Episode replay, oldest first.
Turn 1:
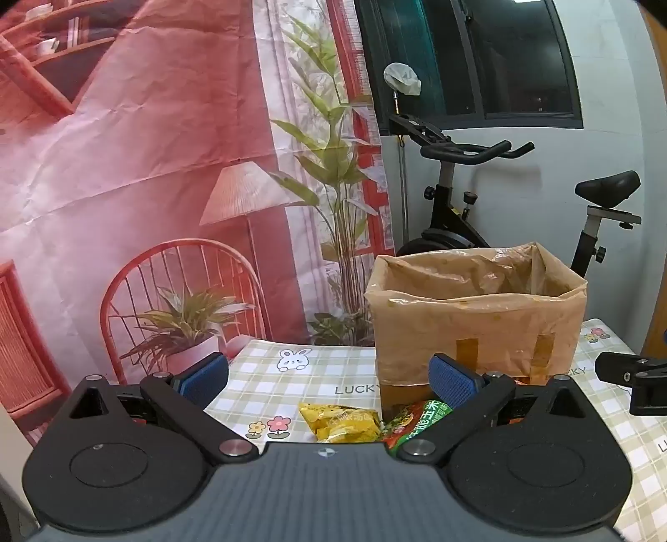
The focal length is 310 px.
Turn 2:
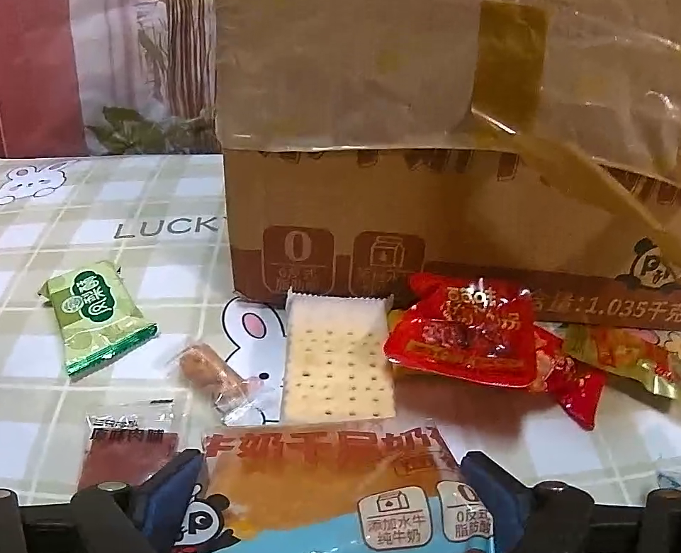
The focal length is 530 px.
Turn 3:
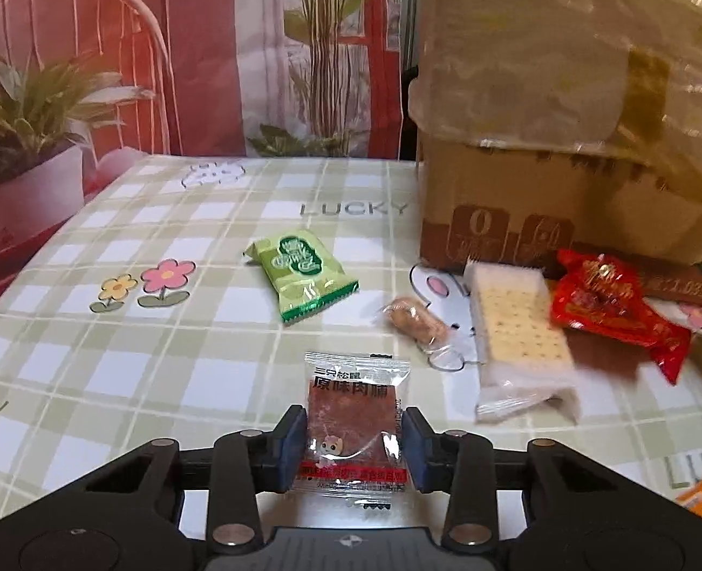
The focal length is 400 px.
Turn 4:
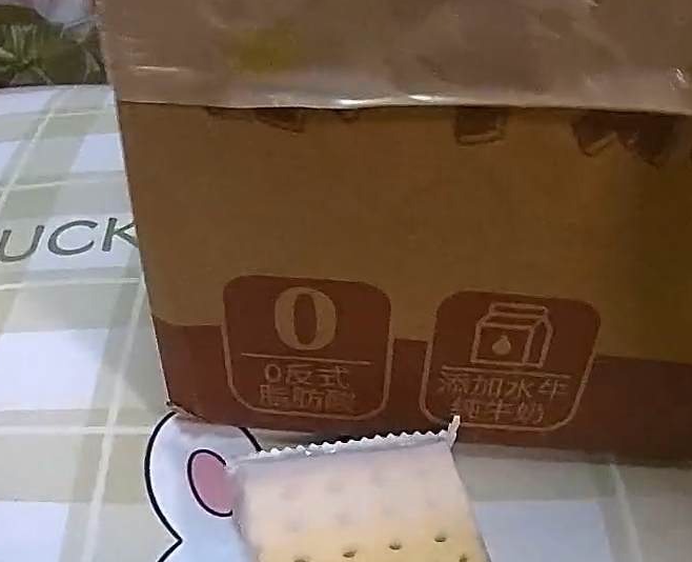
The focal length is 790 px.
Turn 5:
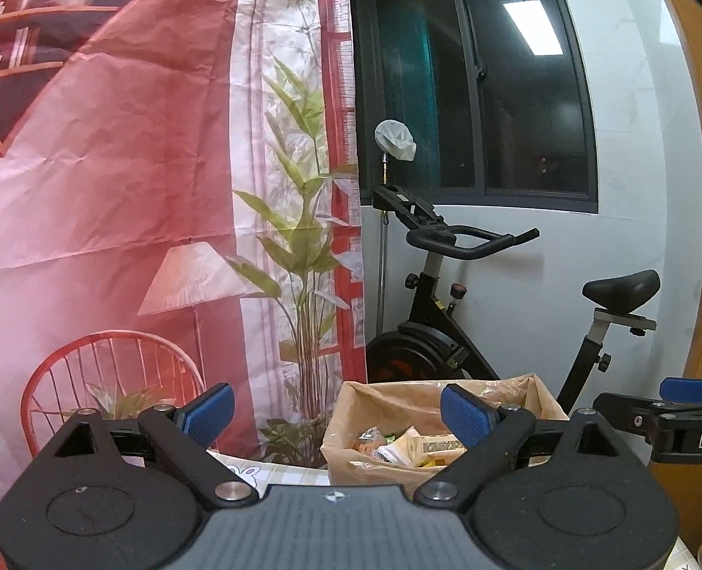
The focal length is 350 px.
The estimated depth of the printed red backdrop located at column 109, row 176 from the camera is 50.0 cm.
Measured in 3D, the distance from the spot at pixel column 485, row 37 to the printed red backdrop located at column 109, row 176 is 175.9 cm.
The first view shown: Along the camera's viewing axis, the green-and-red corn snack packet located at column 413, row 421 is 35.9 cm out.
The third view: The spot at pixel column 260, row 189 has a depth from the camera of 37.6 cm.
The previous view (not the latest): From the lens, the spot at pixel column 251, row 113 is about 13.6 cm away.
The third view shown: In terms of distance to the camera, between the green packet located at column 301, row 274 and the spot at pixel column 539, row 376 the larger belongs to the green packet located at column 301, row 274.
